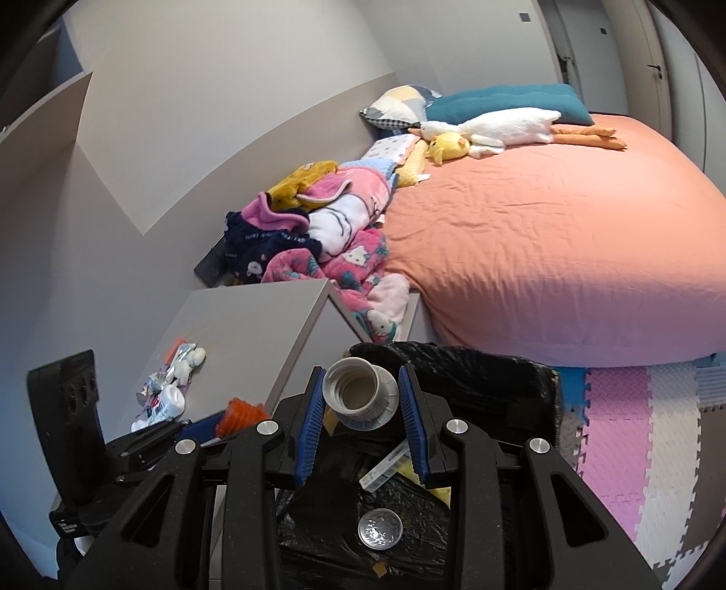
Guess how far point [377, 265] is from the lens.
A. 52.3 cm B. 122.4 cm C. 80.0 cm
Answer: C
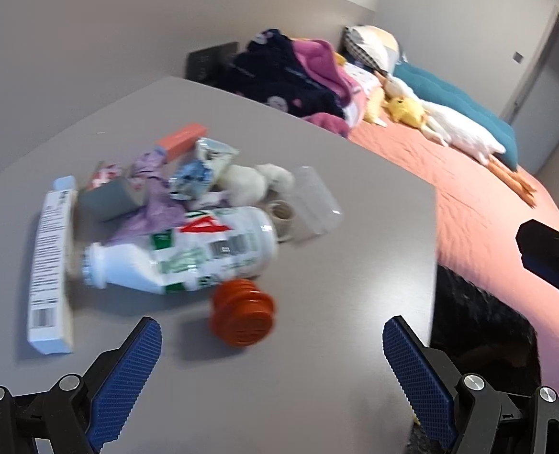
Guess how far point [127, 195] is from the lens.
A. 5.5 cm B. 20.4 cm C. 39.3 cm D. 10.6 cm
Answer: B
